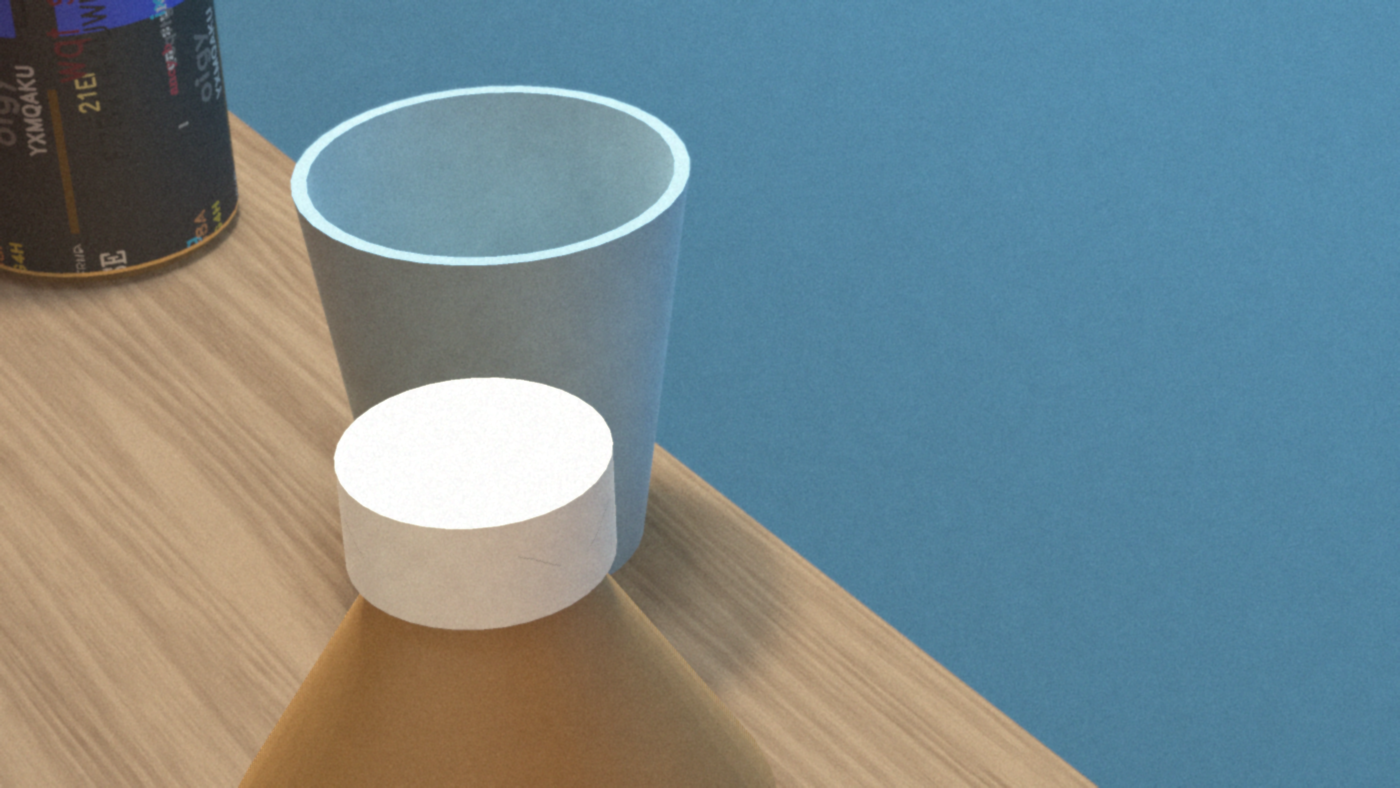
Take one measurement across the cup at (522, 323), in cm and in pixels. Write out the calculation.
Actual size ≈ 7.1 cm
Endpoints: (320, 297), (667, 342)
Size in pixels = √((667 - 320)² + (342 - 297)²) = 350 px
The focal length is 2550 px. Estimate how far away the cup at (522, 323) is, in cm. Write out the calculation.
Depth = focal length · actual size / size in pixels = 2550 · 7.1 / 350 = 51.7 cm
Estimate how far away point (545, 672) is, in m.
0.276
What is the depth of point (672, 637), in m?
0.528
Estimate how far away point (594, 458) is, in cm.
27.4
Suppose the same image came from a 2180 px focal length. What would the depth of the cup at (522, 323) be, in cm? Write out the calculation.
Depth = focal length · actual size / size in pixels = 2180 · 7.1 / 350 = 44.2 cm
